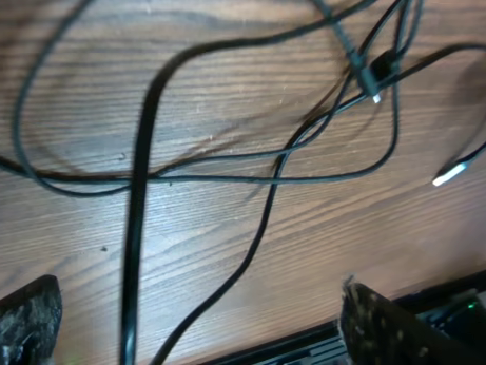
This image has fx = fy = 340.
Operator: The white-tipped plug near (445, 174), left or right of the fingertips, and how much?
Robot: My estimate is 235 mm to the right.
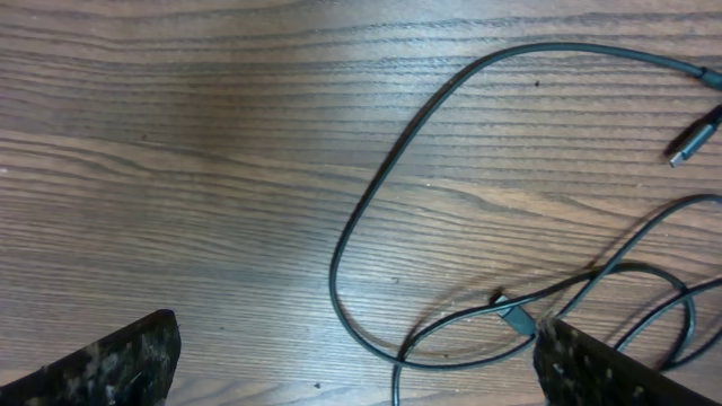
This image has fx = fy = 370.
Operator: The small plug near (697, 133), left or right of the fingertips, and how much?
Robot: My estimate is 199 mm to the right.
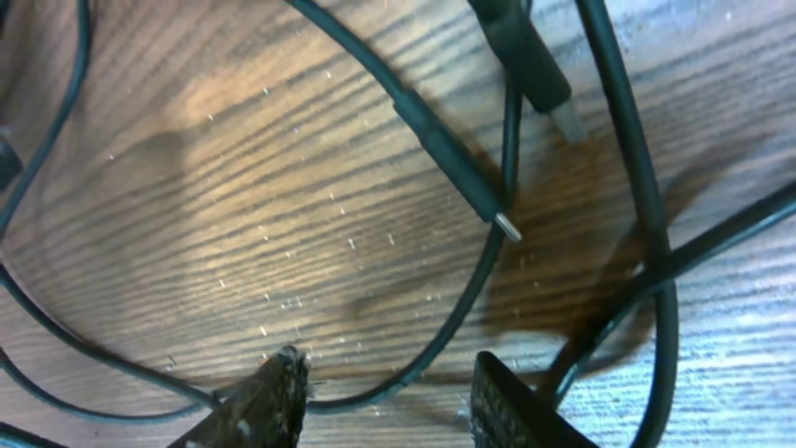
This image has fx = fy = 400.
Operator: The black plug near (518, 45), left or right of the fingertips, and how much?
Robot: My estimate is 23 mm to the right.
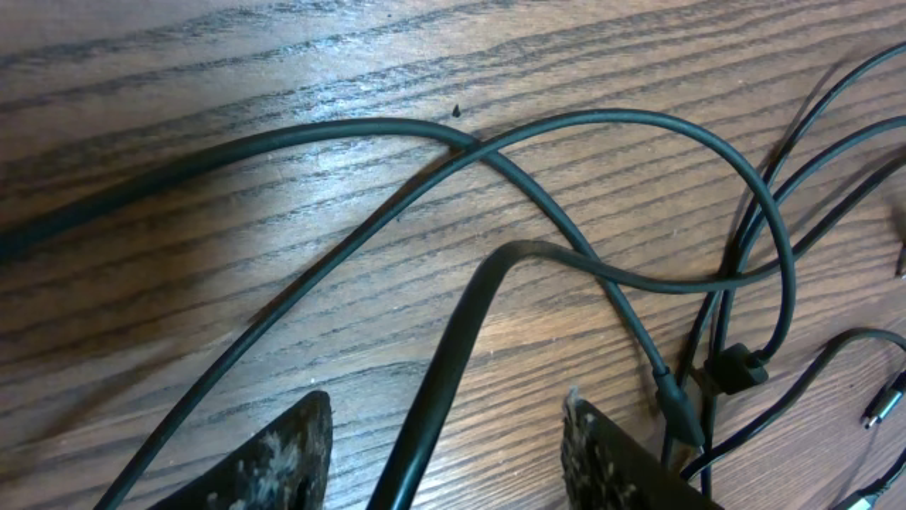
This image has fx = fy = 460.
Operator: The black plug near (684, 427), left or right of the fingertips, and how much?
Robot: My estimate is 89 mm to the right.
